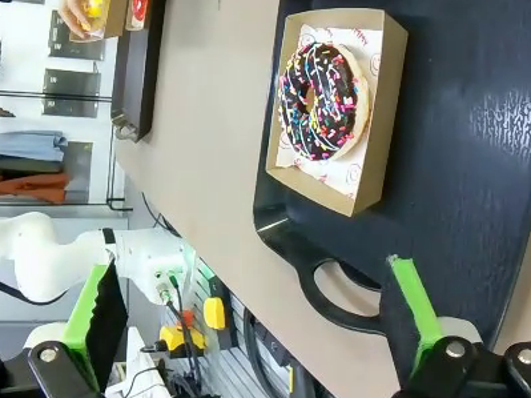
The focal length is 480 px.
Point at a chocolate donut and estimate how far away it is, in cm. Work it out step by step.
Location: (324, 131)
Endpoints: (323, 43), (323, 159)
Apparent span = 159 - 43 = 116 px
True span ~ 8.8 cm
Depth = focal length * true span / apparent span = 480 * 8.8 / 116 = 36.4 cm
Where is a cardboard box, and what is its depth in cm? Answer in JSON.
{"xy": [341, 17], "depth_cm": 35.0}
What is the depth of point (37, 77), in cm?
413.2
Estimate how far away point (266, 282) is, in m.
0.491
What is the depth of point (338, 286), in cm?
37.3
